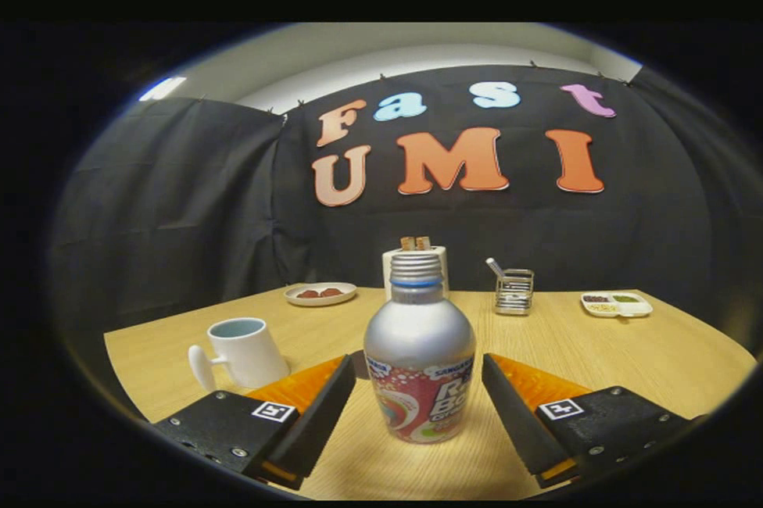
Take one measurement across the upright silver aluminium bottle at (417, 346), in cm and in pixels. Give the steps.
Actual size ≈ 6.8 cm
Opposite edges: (364, 340), (474, 354)
Apparent size = √((474 − 364)² + (354 − 340)²) = 111 px
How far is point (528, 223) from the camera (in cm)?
74.2
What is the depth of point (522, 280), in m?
0.529
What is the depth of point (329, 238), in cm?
99.6
